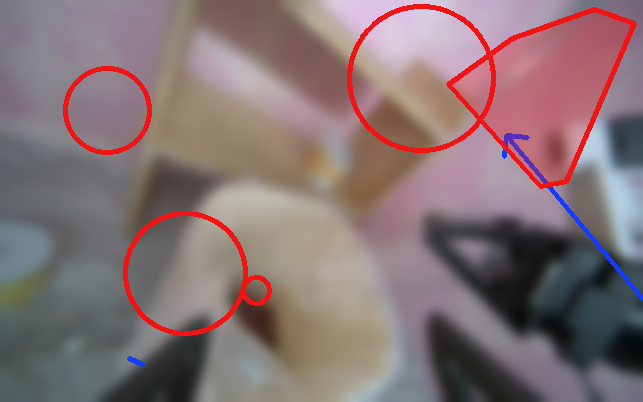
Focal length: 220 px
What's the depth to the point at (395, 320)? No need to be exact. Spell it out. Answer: Twenty-seven centimetres.
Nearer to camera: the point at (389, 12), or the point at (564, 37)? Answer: The point at (389, 12).
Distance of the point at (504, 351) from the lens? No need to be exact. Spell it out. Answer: Fifty-seven centimetres.
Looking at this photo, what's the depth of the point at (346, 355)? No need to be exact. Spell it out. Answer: Twenty-five centimetres.
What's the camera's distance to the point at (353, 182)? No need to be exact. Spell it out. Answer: Fifty-three centimetres.
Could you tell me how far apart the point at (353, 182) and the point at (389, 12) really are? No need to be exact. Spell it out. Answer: Thirty-two centimetres.
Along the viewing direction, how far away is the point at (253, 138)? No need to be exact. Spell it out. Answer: Forty-one centimetres.
